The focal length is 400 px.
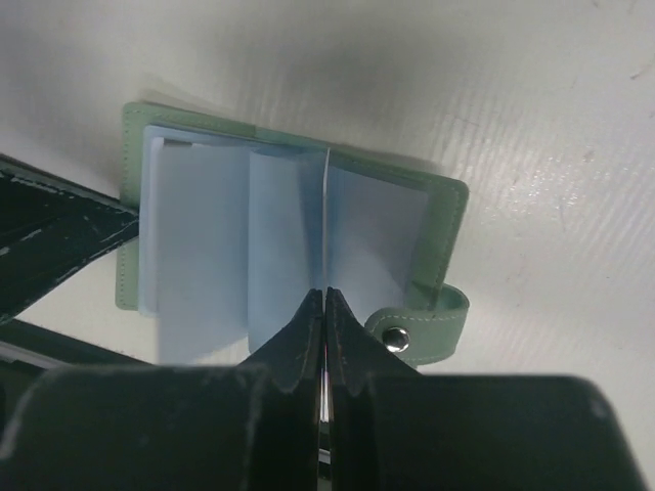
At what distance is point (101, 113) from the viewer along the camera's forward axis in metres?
0.191

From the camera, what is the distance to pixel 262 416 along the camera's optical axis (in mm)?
35

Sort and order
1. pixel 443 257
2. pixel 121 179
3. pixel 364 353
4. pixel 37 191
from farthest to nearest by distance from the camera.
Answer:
pixel 121 179
pixel 443 257
pixel 37 191
pixel 364 353

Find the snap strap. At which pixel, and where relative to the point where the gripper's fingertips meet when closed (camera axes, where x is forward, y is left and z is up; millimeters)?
(409, 332), offset (10, -34, -15)

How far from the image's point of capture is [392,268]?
0.601ft

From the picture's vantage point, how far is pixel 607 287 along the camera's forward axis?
18.1cm

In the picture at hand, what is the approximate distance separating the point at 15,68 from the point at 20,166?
0.081 meters

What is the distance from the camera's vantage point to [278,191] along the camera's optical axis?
17.7 cm

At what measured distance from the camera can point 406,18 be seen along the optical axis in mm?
160

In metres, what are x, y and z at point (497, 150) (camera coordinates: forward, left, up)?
(0.170, -0.073, 0.043)

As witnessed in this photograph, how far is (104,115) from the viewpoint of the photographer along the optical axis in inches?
7.51

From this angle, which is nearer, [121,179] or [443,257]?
[443,257]

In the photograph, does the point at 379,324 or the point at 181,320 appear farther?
the point at 181,320

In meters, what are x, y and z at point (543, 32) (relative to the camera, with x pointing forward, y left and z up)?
(0.154, -0.084, 0.085)

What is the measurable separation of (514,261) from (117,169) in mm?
197

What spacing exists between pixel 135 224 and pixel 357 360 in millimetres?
146

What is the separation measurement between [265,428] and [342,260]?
153 mm

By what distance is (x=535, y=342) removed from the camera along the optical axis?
0.635ft
